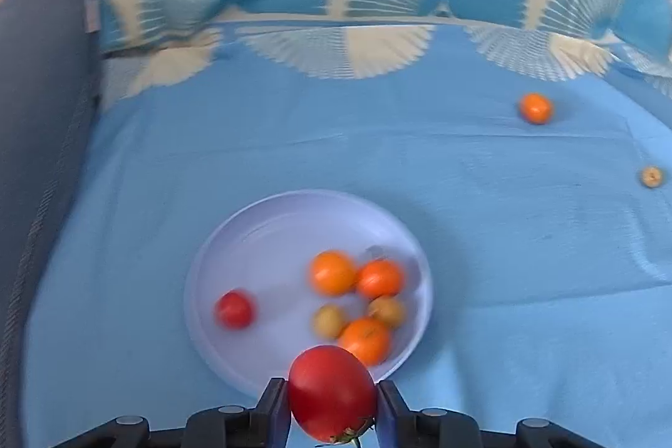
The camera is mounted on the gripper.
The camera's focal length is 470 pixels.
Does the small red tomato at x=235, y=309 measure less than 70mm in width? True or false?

True.

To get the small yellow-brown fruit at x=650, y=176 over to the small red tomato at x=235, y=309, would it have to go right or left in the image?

left

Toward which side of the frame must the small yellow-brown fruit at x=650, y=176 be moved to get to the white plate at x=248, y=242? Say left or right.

left

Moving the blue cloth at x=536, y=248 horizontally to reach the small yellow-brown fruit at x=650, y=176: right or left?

right

